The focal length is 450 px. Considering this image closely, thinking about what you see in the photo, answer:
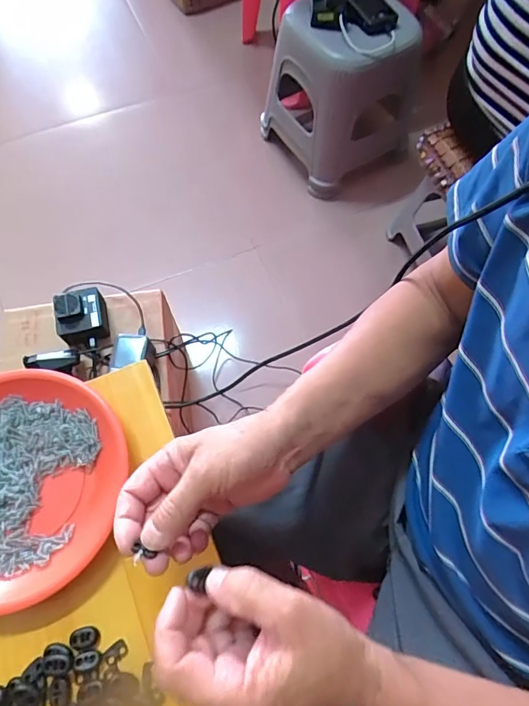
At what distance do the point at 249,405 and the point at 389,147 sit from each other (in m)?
0.762

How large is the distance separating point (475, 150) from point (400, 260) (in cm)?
42.0

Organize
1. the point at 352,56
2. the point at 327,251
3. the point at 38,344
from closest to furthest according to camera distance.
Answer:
the point at 38,344, the point at 352,56, the point at 327,251

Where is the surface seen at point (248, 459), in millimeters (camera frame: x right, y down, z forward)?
(-11, 74, 312)

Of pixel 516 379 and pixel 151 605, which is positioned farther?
pixel 151 605

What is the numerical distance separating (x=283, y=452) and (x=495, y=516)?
0.521ft

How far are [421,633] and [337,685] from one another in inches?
8.56

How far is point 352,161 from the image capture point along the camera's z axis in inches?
43.22

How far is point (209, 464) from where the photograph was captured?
0.305m

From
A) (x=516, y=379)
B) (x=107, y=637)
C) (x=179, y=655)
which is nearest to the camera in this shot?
(x=179, y=655)

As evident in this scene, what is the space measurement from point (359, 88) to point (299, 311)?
523mm

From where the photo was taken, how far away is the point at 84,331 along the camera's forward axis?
2.353 ft

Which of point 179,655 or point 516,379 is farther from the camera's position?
point 516,379

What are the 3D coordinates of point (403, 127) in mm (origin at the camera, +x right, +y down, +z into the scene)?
(353, -570, 1110)

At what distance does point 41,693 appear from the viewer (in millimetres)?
347

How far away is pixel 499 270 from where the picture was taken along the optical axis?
30.2cm

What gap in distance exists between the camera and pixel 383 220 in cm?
113.7

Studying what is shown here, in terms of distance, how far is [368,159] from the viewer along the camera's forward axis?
3.685 feet

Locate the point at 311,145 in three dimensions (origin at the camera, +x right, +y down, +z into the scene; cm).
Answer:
(11.1, -49.2, 104.5)

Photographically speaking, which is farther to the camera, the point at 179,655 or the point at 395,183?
the point at 395,183

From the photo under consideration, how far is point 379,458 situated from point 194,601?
250 mm

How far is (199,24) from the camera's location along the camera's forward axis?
1473mm

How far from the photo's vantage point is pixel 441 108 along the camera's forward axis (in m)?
1.383
